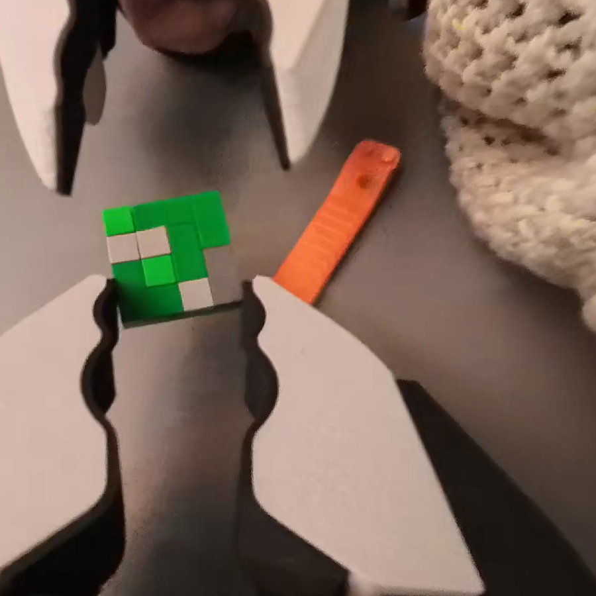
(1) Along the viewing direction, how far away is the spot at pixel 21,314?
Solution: 17.2cm
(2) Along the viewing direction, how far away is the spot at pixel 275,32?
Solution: 12.7cm
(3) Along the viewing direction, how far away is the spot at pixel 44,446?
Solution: 7.2cm
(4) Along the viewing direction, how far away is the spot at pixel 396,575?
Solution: 6.7cm
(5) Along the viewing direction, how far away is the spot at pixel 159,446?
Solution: 15.3cm
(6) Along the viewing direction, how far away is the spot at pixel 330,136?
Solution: 22.1cm
